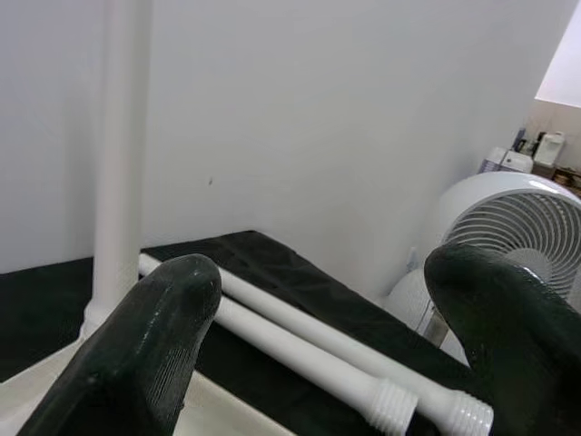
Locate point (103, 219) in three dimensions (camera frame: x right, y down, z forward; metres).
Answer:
(-0.163, -0.001, 0.314)

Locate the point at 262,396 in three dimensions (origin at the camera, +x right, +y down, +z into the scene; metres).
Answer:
(-0.031, 0.182, 0.377)

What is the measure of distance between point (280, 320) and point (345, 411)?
135mm

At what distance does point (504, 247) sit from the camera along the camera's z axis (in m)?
0.604

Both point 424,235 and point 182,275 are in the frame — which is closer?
point 182,275

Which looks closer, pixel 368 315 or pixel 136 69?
pixel 136 69

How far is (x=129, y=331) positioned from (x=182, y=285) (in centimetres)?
1.7

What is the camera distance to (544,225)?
587 mm

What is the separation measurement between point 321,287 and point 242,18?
17.03 inches

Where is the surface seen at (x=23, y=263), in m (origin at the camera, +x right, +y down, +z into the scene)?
(-0.329, 0.052, 0.442)

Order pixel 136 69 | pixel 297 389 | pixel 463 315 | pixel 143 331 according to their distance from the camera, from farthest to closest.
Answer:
pixel 297 389, pixel 136 69, pixel 463 315, pixel 143 331

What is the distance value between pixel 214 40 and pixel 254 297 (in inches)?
14.31

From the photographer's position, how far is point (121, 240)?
0.310m

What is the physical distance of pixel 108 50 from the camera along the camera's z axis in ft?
0.845

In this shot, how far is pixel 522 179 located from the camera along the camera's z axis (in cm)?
61.0

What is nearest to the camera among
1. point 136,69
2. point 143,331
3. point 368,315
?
point 143,331

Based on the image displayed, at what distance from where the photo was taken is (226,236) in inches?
27.45

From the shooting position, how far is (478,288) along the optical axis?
0.269 feet

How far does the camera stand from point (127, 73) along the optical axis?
0.264m

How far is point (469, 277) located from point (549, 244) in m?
0.639

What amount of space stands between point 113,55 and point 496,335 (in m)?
0.287

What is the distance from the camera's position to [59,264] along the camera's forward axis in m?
0.481

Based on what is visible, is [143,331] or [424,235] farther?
[424,235]
